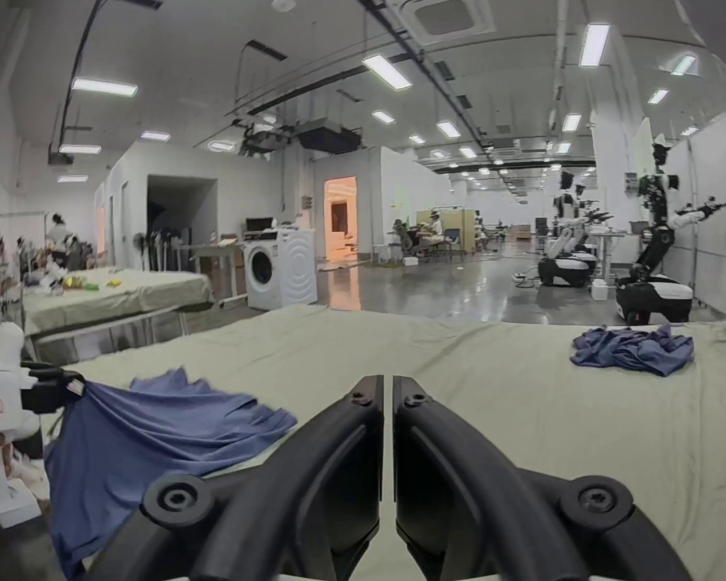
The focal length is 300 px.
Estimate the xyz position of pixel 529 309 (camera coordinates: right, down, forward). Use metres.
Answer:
(1.694, 0.228, 2.717)

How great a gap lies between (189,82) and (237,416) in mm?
8640

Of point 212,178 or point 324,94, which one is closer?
point 212,178

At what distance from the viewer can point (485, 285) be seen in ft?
13.351

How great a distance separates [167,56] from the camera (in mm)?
4267

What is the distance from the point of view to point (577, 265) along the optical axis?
3.249 meters

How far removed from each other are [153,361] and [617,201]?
665.9 cm

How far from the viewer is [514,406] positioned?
1.581 feet

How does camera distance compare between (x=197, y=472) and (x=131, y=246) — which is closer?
(x=197, y=472)

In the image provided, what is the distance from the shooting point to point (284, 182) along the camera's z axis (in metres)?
7.953

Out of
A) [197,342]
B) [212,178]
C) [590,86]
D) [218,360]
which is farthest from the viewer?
[212,178]

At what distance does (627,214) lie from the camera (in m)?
3.940

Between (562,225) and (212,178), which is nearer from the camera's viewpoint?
(562,225)

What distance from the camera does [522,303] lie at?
2980 millimetres

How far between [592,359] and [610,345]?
0.063 metres

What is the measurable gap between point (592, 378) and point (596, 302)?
288.4 cm

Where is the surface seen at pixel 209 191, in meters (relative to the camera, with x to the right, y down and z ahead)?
(-4.009, -2.437, 6.723)

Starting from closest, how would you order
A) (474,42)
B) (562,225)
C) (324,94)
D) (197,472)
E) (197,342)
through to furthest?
(197,472) < (197,342) < (562,225) < (474,42) < (324,94)

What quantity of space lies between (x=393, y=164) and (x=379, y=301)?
5044mm

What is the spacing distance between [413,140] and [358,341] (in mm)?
8238

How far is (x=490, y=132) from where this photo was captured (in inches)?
283.95

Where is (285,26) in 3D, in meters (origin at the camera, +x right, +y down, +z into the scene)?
(-1.754, -5.314, 4.302)

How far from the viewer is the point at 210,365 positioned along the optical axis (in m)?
0.723
